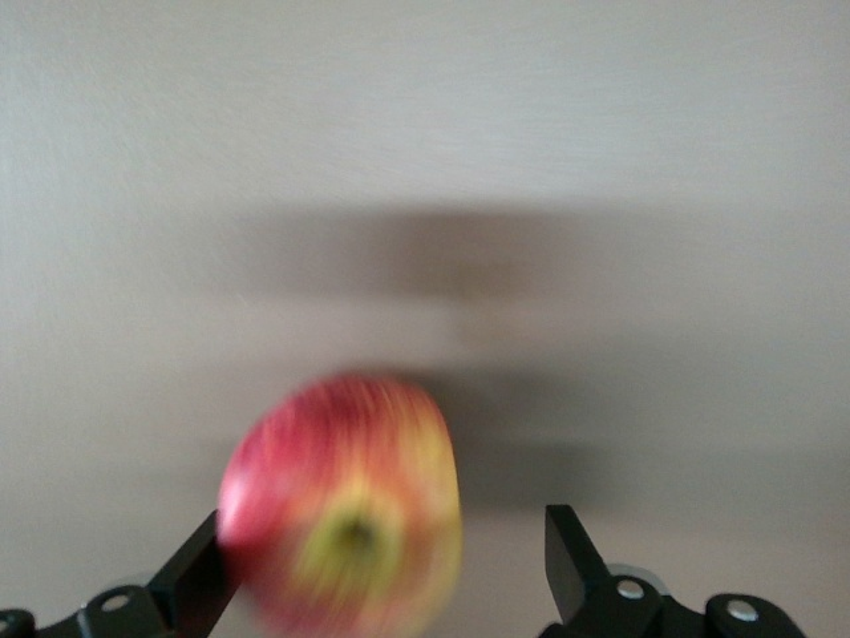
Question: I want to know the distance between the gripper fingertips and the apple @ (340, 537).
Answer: 3.9 cm

